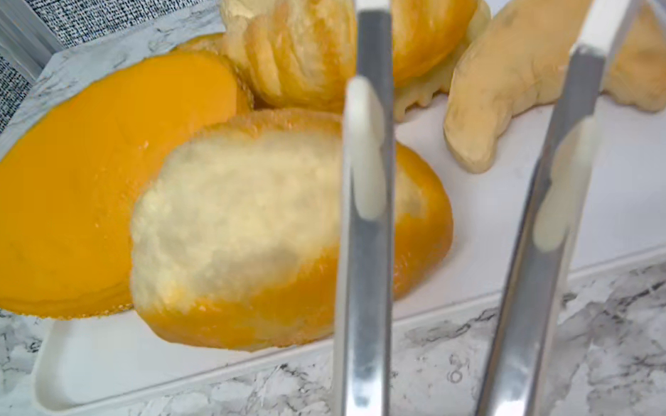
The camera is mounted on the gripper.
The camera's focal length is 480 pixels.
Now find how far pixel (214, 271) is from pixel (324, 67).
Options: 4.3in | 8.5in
4.3in

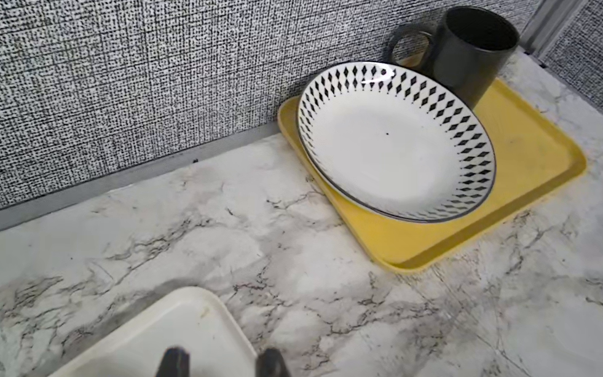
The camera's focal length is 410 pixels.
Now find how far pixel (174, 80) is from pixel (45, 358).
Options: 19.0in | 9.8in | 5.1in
9.8in

